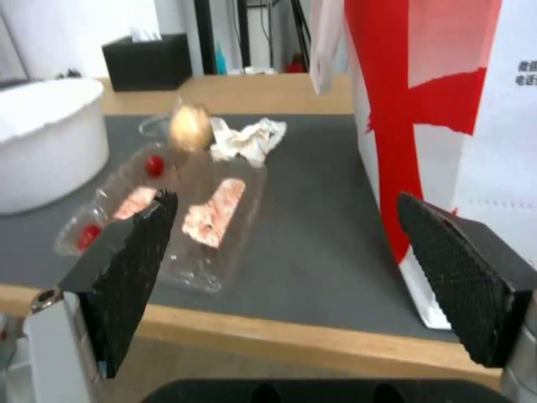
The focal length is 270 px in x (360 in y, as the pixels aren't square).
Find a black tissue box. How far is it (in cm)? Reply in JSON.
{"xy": [146, 61], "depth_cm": 76.3}
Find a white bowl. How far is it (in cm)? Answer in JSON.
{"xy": [47, 142], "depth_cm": 37.7}
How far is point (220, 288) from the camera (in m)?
0.28
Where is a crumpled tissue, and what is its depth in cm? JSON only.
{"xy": [245, 137], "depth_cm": 47.8}
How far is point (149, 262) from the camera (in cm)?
10.0
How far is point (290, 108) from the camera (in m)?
0.62
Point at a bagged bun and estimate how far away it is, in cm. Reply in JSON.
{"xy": [190, 129], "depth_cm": 48.2}
